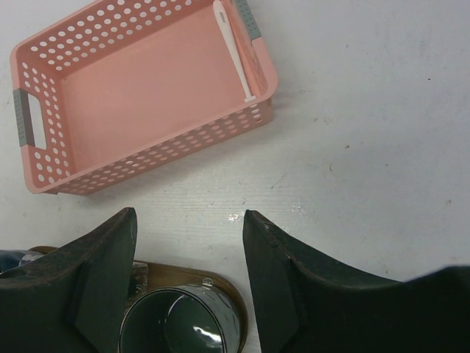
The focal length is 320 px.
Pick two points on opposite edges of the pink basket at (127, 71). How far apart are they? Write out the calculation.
Actual size: about 29.7 cm
Edges: (18, 127), (259, 31)
Apparent size = sqrt((259 - 18)^2 + (127 - 31)^2) = 259 px
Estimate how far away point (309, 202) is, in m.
0.346
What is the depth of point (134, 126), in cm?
42.9
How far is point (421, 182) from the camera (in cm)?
31.8
